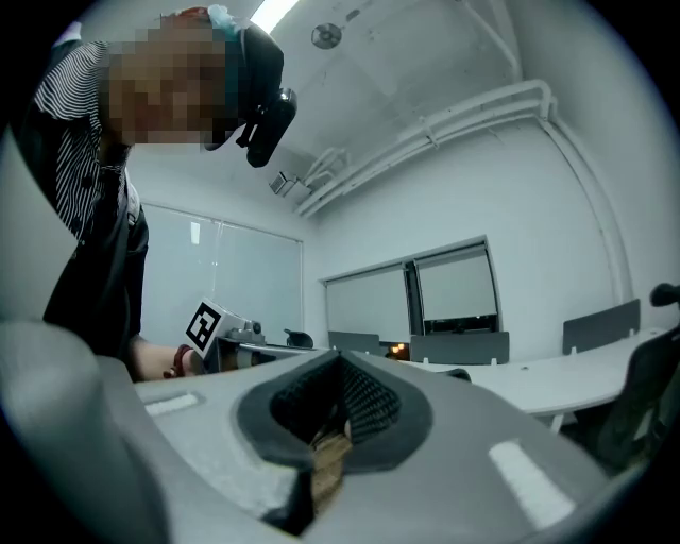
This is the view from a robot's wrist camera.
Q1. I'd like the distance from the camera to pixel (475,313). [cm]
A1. Maybe 118.7 centimeters.

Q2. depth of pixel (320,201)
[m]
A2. Roughly 2.291 meters.

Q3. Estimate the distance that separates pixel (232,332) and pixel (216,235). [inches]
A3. approx 79.5 inches

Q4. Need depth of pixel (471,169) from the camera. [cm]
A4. 116.1 centimeters.

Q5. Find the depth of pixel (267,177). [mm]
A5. I'd say 2215 millimeters.

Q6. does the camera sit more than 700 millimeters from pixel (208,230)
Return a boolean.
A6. True

